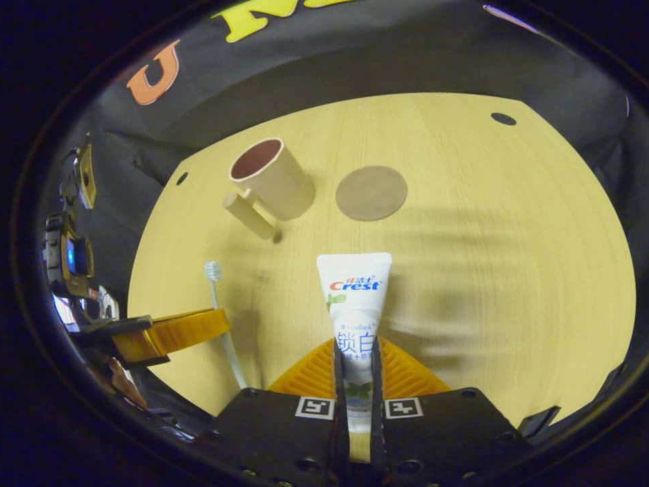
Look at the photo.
The distance from the camera to the desktop @ (501, 270) comes out to 16.4 cm.
Measured from the camera, the toothpaste @ (354, 297) is 12.7 cm away.
A straight line from the surface at (487, 375) to the toothpaste @ (354, 297) would be 16.6 cm long.
Of the surface at (487, 375) and the surface at (405, 390), the one in front from the camera's view is the surface at (405, 390).
Between the surface at (529, 321) and the surface at (261, 379), the greater distance from the camera belongs to the surface at (261, 379).
The camera is separated from the surface at (229, 113) by 49.5 cm.
The distance separating the surface at (405, 390) and the desktop @ (501, 270) is roughly 17.7 cm.
In terms of distance to the camera, between the surface at (232, 168) and the surface at (475, 339) the larger belongs to the surface at (232, 168).
